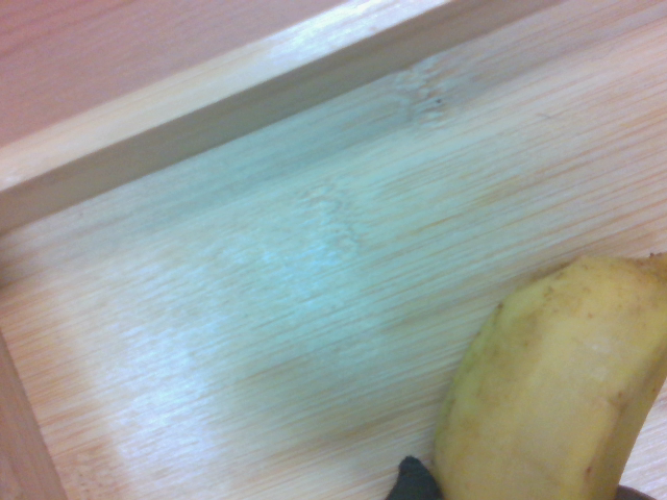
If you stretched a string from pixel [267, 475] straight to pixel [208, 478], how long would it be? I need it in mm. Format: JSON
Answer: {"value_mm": 12}
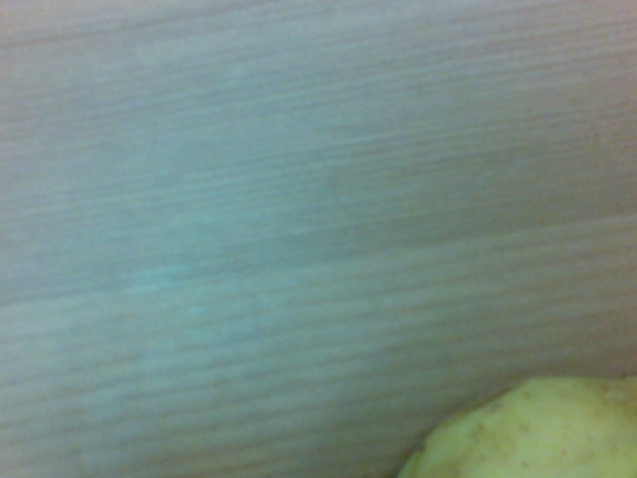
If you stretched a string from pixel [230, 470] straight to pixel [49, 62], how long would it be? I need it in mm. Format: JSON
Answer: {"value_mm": 71}
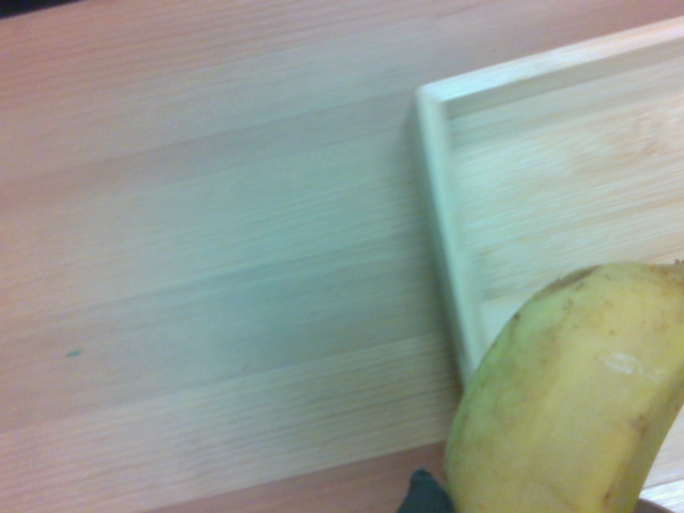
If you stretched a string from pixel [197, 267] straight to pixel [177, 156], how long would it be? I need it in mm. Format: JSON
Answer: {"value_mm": 52}
